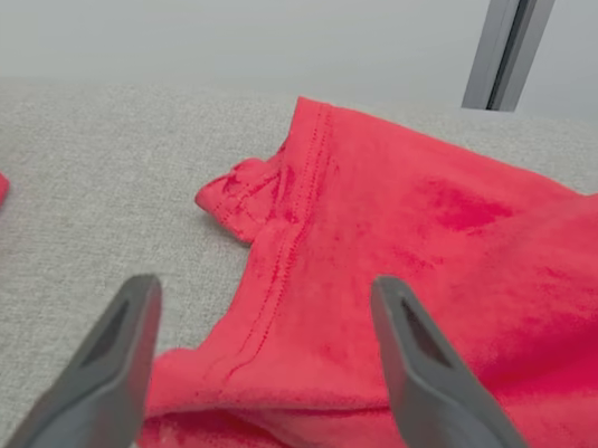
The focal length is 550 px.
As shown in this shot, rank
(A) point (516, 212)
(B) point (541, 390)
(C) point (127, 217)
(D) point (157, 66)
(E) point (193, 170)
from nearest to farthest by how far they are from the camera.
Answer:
1. (B) point (541, 390)
2. (A) point (516, 212)
3. (C) point (127, 217)
4. (E) point (193, 170)
5. (D) point (157, 66)

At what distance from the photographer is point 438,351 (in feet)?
0.278

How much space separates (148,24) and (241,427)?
0.592 metres

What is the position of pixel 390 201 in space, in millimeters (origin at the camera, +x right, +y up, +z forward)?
(36, 9, 217)

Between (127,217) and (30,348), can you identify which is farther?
(127,217)

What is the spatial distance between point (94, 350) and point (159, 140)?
23.8 cm

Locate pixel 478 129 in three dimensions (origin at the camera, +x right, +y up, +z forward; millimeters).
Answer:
(110, 58, 340)

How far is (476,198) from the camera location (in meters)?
0.217

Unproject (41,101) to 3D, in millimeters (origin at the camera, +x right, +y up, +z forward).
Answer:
(-168, 80, 354)

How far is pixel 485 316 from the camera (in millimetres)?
172

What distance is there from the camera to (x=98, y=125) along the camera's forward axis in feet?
1.050

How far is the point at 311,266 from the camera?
198 mm

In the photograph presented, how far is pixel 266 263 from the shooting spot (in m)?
0.203

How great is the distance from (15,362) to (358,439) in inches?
4.50

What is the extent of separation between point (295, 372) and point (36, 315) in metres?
0.101

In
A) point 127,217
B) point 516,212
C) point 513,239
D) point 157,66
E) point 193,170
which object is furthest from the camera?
point 157,66

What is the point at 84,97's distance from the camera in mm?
361

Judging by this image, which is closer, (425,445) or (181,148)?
(425,445)

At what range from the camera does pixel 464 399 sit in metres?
0.075

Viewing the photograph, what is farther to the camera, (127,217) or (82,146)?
(82,146)

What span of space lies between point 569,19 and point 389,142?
0.475 metres

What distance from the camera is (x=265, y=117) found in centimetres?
33.7

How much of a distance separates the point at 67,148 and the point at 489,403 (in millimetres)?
275
